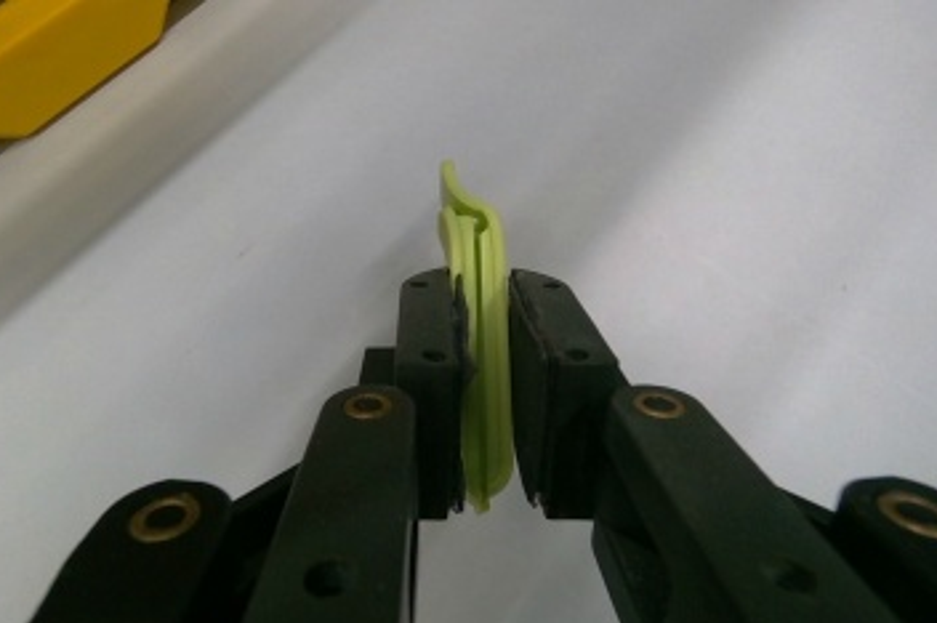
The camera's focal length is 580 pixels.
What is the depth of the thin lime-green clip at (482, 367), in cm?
9.2
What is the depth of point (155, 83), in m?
0.173
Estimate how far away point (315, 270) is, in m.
0.146
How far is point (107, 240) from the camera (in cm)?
15.3
